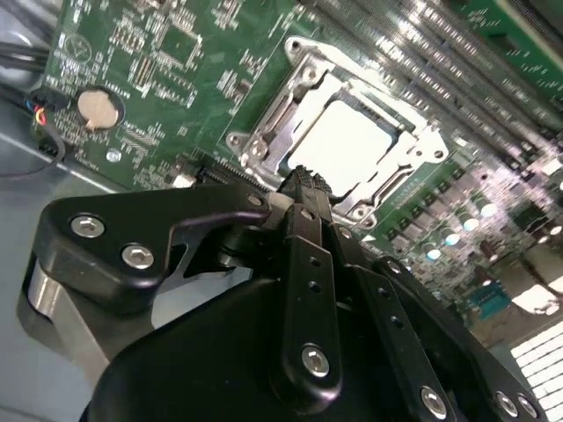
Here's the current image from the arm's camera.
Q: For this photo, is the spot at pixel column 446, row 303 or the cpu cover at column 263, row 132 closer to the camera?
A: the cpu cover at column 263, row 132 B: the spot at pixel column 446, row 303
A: A
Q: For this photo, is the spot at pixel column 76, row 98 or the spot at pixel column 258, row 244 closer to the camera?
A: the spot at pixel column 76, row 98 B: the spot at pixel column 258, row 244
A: B
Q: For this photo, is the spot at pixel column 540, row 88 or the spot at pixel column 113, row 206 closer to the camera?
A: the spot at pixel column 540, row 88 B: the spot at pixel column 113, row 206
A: B
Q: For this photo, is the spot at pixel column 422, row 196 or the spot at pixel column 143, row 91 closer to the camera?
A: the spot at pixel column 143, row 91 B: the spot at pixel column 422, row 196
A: A
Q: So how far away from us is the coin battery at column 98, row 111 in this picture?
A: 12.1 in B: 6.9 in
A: B
